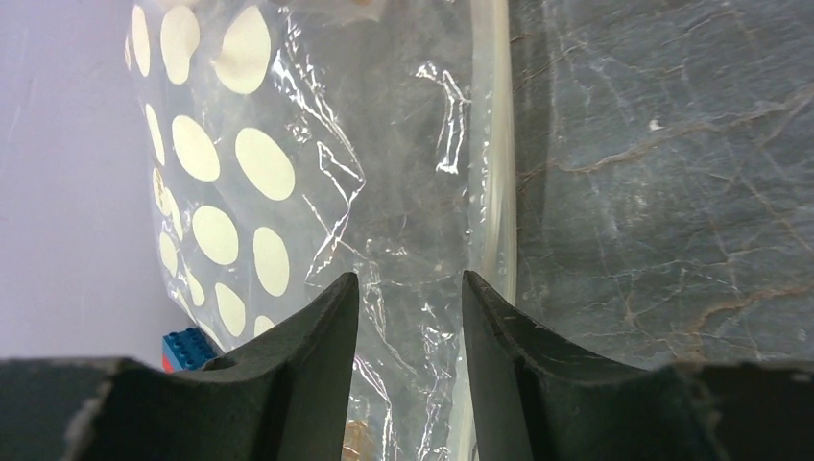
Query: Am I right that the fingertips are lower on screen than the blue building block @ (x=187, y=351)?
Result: no
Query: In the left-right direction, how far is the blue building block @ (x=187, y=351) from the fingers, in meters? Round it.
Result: 0.22 to the left
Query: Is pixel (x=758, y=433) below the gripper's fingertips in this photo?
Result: yes
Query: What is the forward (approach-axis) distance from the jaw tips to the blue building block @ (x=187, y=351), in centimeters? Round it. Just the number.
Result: 9
